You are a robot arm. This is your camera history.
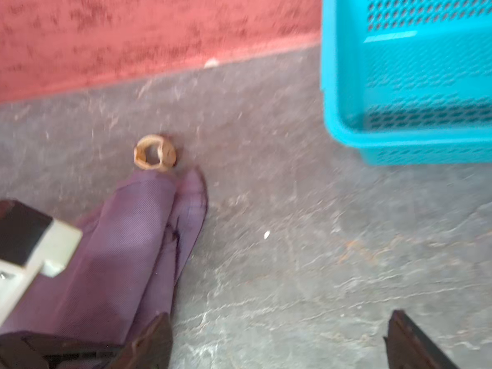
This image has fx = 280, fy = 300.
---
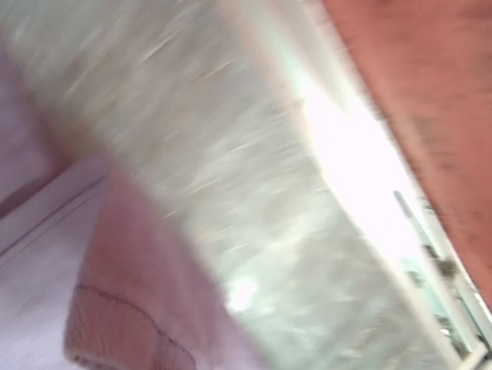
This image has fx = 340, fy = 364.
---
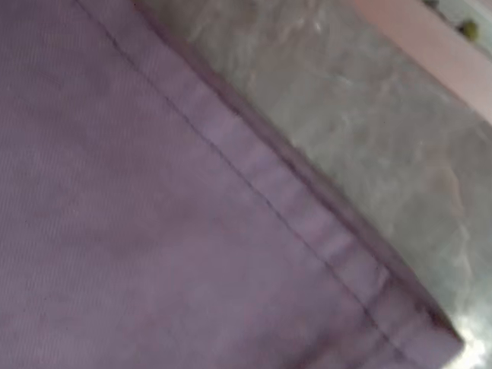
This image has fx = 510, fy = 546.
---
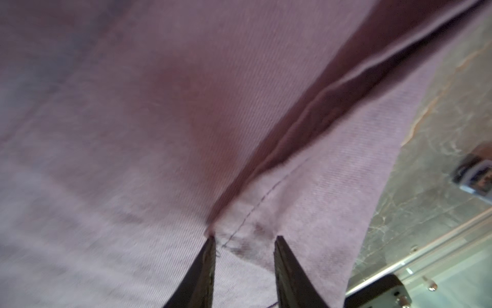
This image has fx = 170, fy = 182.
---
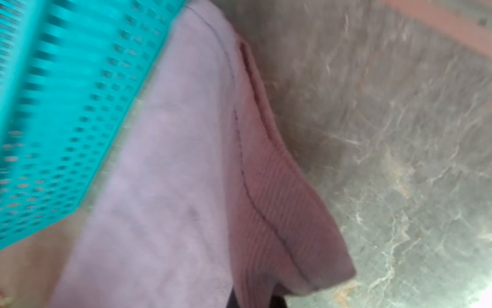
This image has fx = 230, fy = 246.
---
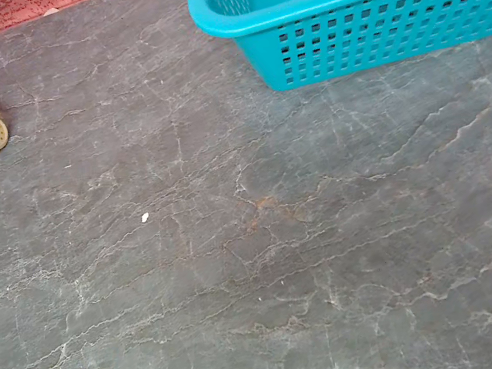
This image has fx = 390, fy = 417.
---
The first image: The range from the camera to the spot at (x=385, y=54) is 36.6 centimeters.
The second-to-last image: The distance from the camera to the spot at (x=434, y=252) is 12.5 centimeters.
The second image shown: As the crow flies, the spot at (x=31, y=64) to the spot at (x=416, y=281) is 24.6 centimeters.
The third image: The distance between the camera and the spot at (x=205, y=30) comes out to 16.6 centimeters.
